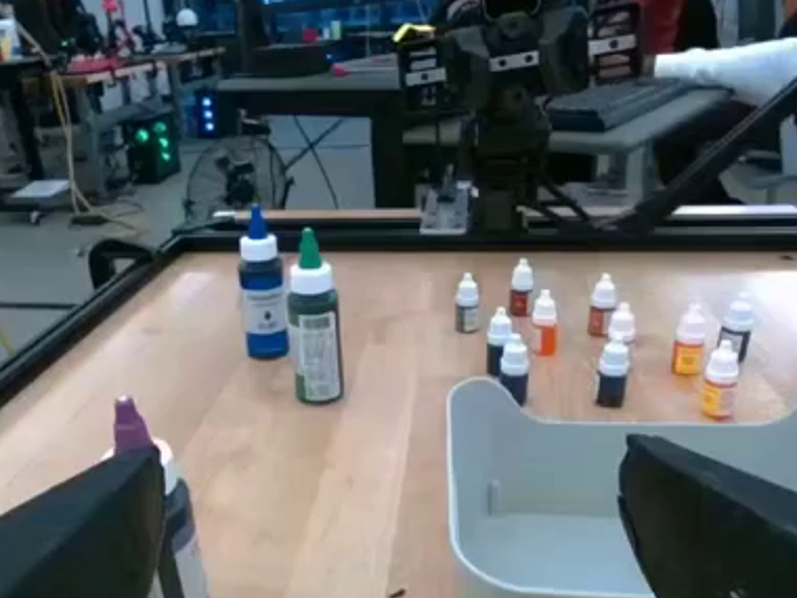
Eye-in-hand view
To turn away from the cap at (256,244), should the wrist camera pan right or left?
right

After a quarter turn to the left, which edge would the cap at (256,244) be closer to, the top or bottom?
bottom

